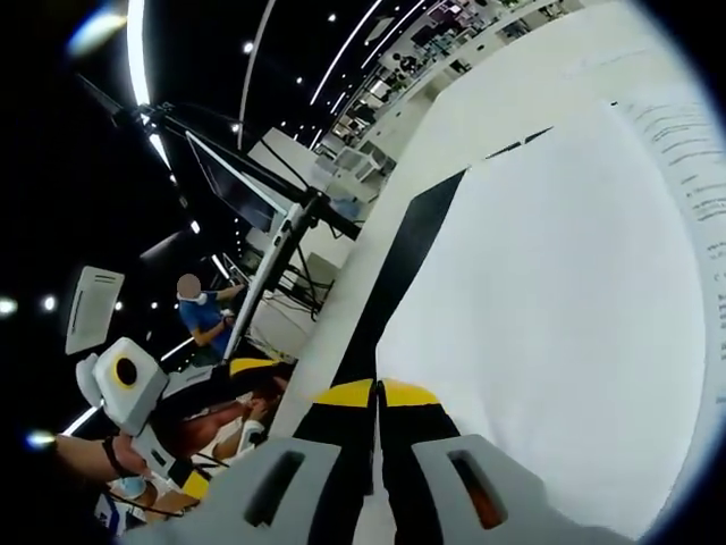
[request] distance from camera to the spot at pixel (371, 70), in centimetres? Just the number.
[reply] 380.6
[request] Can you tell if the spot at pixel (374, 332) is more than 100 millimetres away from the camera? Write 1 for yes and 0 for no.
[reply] 1
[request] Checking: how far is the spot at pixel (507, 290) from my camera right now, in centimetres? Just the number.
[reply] 12.4
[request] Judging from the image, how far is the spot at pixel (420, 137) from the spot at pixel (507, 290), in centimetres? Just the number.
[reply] 53.0
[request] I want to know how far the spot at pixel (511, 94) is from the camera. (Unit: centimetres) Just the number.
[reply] 23.7
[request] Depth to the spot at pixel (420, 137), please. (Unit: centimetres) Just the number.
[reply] 51.6
